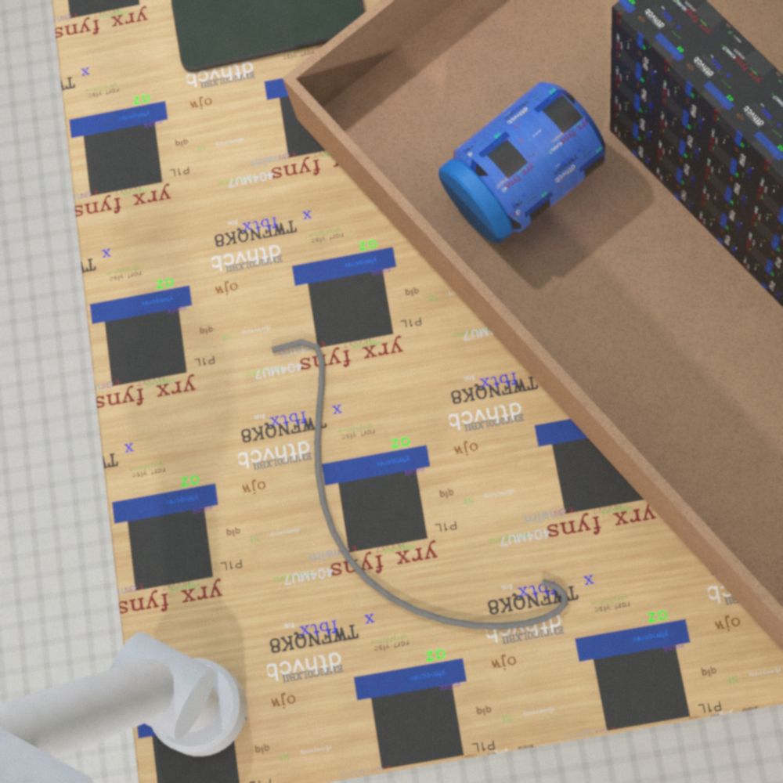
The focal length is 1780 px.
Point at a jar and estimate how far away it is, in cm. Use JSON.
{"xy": [523, 161], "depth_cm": 135.9}
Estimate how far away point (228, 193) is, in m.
1.469
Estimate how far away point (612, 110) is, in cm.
140.3
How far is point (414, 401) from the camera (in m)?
1.400
